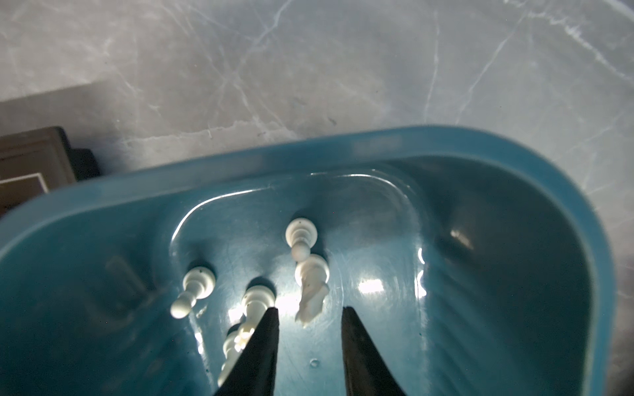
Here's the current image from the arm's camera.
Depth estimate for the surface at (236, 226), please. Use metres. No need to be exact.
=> The surface at (236, 226) appears at a camera distance of 0.11 metres.
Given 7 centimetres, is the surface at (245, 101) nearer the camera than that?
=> Nope
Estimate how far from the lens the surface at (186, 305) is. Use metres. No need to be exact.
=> The surface at (186, 305) is at a depth of 0.10 metres.
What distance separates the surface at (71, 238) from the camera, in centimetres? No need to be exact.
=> The surface at (71, 238) has a depth from the camera of 6 centimetres.
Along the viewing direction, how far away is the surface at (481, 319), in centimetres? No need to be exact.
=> Looking through the camera, the surface at (481, 319) is about 9 centimetres away.
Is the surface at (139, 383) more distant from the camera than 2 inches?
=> Yep
